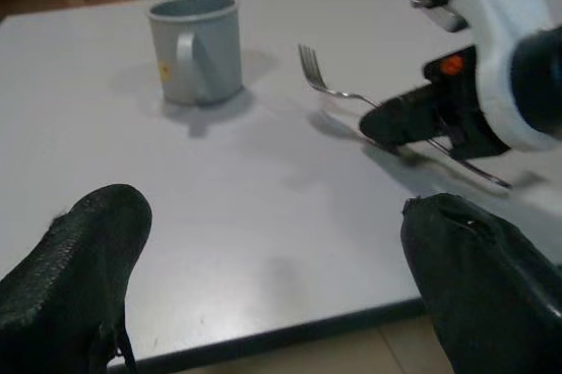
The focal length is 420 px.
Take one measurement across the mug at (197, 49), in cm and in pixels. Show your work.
True size ≈ 7.2 cm
Edges: (156, 52), (239, 47)
Apparent size = √((239 − 156)² + (52 − 47)²) = 83 px
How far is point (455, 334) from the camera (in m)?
0.078
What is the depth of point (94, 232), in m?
0.074
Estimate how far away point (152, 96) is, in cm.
39.7
